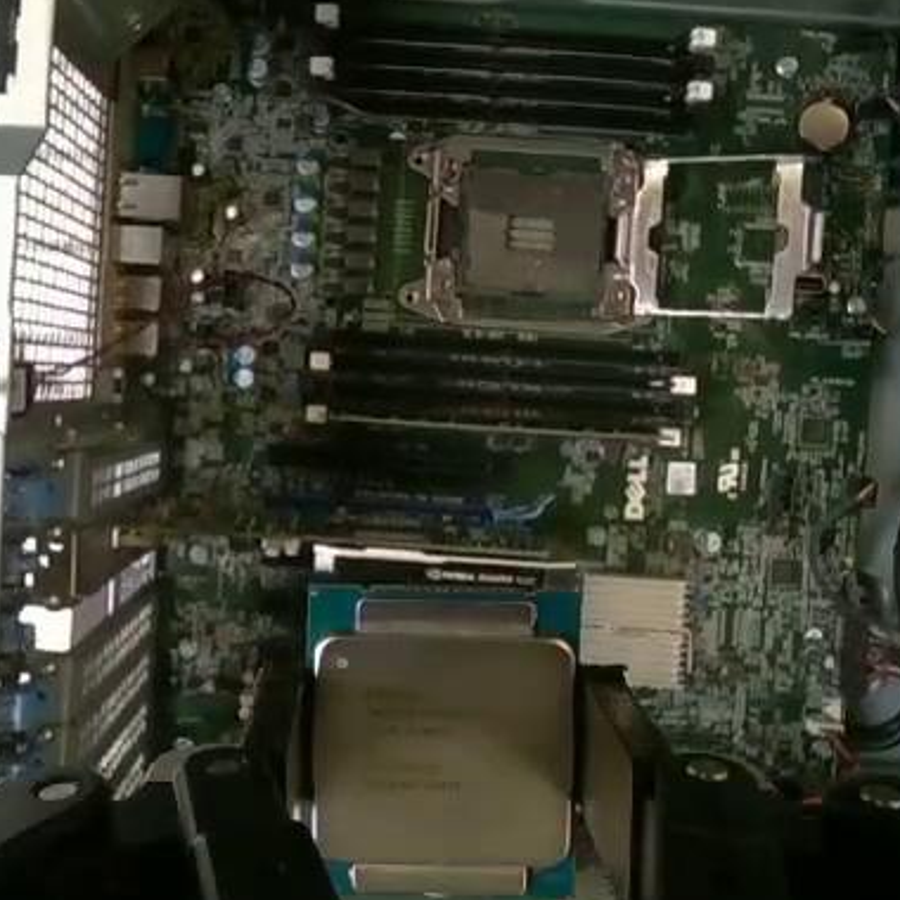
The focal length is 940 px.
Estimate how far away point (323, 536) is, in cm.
33.2
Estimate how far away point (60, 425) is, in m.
0.306
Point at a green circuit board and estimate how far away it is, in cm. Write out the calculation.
Pixel: (706, 508)
Opposite edges: (159, 365), (868, 404)
Size in pixels = sqrt((868 - 159)^2 + (404 - 365)^2) = 710 px
Physical size: about 29.2 cm
Depth = focal length * physical size / size in pixels = 940 * 29.2 / 710 = 38.7 cm
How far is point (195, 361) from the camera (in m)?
0.383
